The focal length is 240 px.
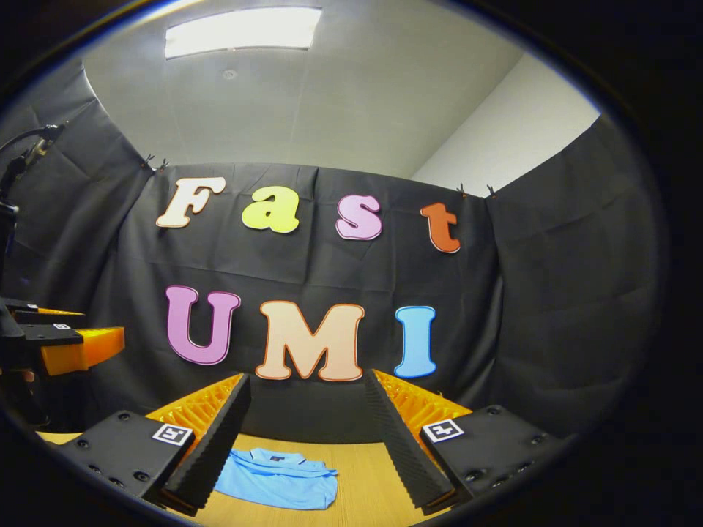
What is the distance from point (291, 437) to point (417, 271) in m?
0.883

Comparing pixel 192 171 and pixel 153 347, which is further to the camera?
pixel 192 171

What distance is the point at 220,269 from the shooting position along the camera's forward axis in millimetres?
757

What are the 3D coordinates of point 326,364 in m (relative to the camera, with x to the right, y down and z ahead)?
(-0.070, 0.383, 0.711)

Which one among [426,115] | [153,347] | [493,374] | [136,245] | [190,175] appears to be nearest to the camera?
[153,347]

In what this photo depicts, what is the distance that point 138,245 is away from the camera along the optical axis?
688 mm

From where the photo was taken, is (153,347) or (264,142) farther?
(264,142)

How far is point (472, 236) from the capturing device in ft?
3.752

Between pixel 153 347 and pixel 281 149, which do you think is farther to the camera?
pixel 281 149

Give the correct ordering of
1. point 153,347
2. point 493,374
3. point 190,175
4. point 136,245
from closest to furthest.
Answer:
point 153,347 < point 136,245 < point 493,374 < point 190,175

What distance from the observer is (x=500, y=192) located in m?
1.236

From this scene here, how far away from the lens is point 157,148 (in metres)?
1.770

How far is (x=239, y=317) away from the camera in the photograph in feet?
2.325

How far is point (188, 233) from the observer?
78.1 cm

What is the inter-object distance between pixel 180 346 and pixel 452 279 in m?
1.127

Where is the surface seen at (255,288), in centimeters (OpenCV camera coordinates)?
(-33.3, 9.8, 76.9)

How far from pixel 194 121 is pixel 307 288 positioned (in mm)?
2501

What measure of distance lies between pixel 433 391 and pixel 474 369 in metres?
0.219

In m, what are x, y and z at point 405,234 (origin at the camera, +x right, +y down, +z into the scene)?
(0.250, -0.149, 1.050)

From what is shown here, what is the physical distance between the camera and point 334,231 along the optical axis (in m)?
0.970

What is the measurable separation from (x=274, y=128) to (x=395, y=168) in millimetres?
1763

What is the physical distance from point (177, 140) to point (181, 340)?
106.51 inches

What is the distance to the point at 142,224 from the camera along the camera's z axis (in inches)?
28.65
